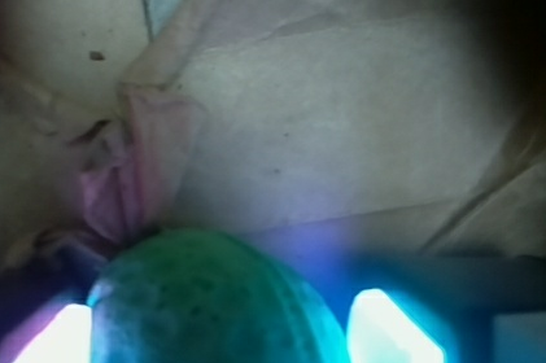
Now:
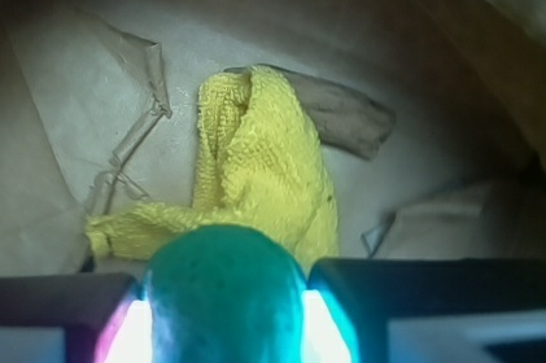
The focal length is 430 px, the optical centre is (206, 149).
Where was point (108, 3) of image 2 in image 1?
out of view
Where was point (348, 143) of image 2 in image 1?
out of view
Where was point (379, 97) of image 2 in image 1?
out of view
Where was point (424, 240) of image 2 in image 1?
[309, 48]
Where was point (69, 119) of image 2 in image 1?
out of view
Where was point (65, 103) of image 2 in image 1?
out of view
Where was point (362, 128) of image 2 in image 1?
out of view
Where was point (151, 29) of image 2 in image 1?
out of view
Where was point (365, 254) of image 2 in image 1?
[137, 43]
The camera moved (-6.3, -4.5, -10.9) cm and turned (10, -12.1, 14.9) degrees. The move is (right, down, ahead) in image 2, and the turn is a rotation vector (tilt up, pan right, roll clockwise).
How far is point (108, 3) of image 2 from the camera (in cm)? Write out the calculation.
In image 1: out of view, so can't triangulate
Depth ≈ 17.1 cm
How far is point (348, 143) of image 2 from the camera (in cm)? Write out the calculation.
In image 1: out of view, so can't triangulate
Depth ≈ 16.6 cm
